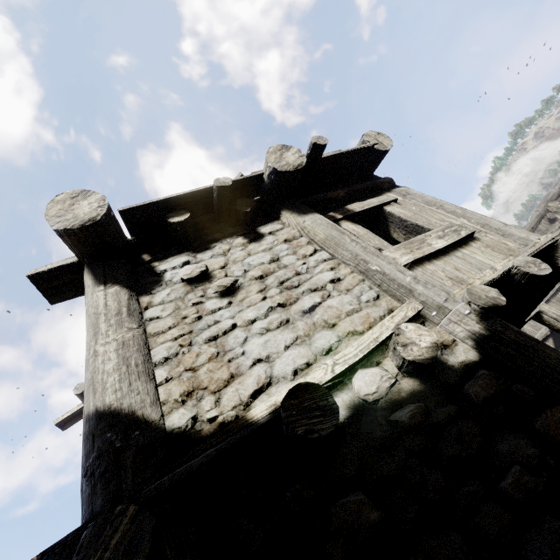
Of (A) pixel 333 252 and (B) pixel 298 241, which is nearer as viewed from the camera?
(A) pixel 333 252

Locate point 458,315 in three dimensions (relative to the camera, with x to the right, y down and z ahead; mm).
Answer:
(1473, 293, 2316)

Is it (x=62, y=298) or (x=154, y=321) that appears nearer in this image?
(x=154, y=321)

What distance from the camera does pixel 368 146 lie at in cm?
478

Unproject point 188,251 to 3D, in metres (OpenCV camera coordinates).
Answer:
(-1.16, -0.36, 3.55)

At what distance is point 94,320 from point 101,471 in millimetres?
1317

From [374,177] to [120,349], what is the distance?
5054 millimetres

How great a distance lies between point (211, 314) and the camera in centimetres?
264

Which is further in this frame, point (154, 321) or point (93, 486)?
point (154, 321)

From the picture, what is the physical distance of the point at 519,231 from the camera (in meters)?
3.65

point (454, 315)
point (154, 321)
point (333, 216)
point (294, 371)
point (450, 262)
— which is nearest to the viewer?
point (294, 371)

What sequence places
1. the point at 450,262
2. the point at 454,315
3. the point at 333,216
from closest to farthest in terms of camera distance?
the point at 454,315, the point at 450,262, the point at 333,216

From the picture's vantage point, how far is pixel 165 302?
9.25 feet

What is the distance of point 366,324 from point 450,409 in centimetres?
85

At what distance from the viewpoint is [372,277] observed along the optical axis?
2.86 meters

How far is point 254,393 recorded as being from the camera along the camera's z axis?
1966 mm

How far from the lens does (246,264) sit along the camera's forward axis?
3.29 m

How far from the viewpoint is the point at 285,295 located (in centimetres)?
281

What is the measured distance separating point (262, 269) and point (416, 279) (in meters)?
1.58

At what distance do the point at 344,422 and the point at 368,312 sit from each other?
1052 mm

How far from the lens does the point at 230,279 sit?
290 centimetres

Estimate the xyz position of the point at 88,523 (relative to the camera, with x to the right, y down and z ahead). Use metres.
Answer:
(-0.92, 1.18, 1.35)

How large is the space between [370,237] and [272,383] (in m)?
2.55
